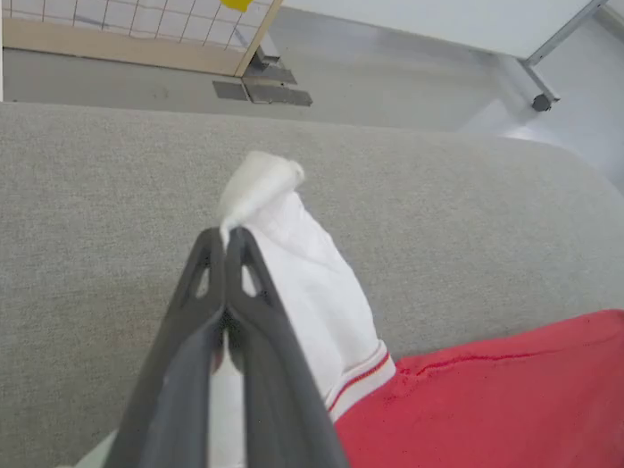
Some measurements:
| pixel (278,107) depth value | 959 millimetres |
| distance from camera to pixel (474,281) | 377 millimetres |
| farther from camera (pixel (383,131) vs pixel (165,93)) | pixel (165,93) |
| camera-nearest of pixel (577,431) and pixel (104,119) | pixel (104,119) |
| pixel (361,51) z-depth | 1281 millimetres |
